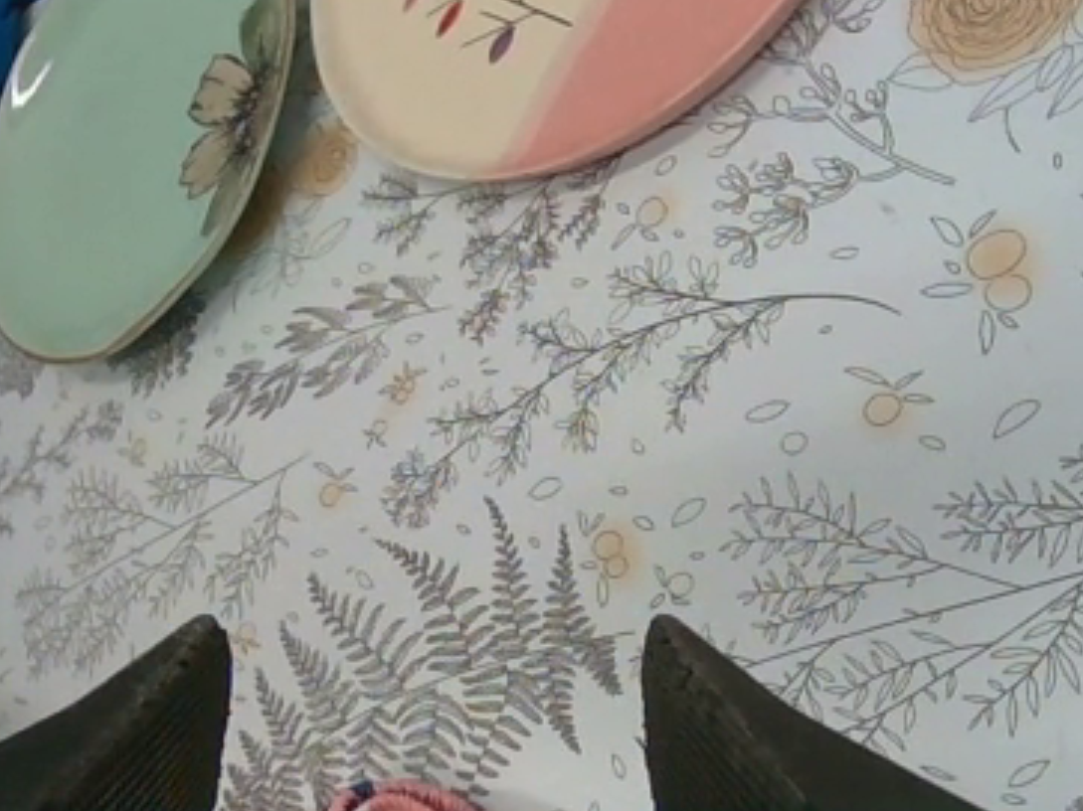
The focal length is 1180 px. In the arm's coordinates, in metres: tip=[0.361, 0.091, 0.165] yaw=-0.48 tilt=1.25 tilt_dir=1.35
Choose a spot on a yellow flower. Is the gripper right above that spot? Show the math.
Yellow flower: at (994, 1)
Going straight down, the gripper lands at: (861, 729)
Offset right in the image ≈ 0.052 m
Offset up in the image ≈ 0.167 m
Image right, in the arm's axes = (cos(yaw), sin(yaw)) = (cos(-0.48), sin(-0.48)) = (0.887, -0.462)
Image up, in the arm's axes = (-sin(yaw), cos(yaw)) = (0.462, 0.887)
Move = offset right × image right + offset up × image up = 0.052 × (0.887, -0.462) + 0.167 × (0.462, 0.887) = (0.123, 0.124) m
Goal = tip + move = (0.361, 0.091) + (0.123, 0.124) = (0.484, 0.215) m
Distance to move = √(0.123² + 0.124²) = 0.175 m
Lined up (within 0.02 m)? 0.175 ≥ 0.02, so no
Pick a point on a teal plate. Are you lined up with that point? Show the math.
Teal plate: at (132, 129)
Going straight down, the gripper lands at: (861, 729)
Offset right in the image ≈ -0.269 m
Offset up in the image ≈ 0.256 m
Image right, in the arm's axes = (cos(yaw), sin(yaw)) = (cos(-0.48), sin(-0.48)) = (0.887, -0.462)
Image up, in the arm's axes = (-sin(yaw), cos(yaw)) = (0.462, 0.887)
Move = offset right × image right + offset up × image up = -0.269 × (0.887, -0.462) + 0.256 × (0.462, 0.887) = (-0.120, 0.351) m
Goal = tip + move = (0.361, 0.091) + (-0.120, 0.351) = (0.241, 0.442) m
Distance to move = √((-0.120)² + 0.351²) = 0.371 m
Lined up (within 0.02 m)? 0.371 ≥ 0.02, so no
